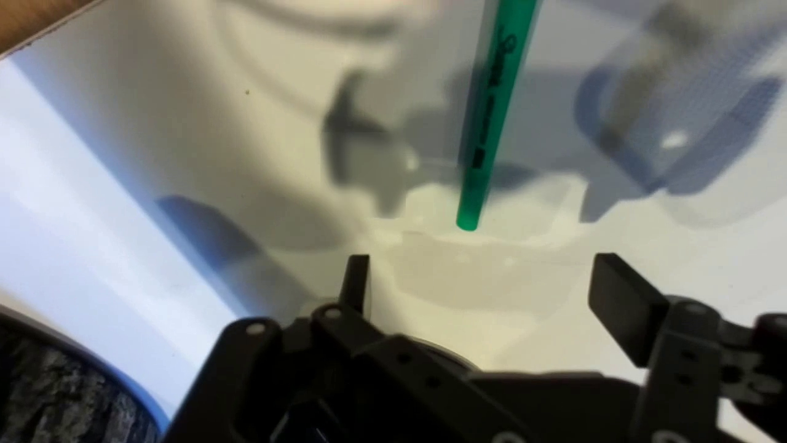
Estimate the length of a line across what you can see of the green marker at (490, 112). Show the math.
Physical span ≈ 1.1 cm
Edge pixels: (474, 108), (505, 116)
Span in pixels = √((505 - 474)² + (116 - 108)²) = 32 px
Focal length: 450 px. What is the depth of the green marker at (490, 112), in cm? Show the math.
Depth = focal length · physical span / span in pixels = 450 · 1.1 / 32 = 15.5 cm
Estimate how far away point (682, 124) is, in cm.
16.1
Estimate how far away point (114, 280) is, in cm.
23.3
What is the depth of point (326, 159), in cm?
17.8
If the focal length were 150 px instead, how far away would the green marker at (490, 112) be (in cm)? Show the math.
Depth = focal length · physical span / span in pixels = 150 · 1.1 / 32 = 5.2 cm
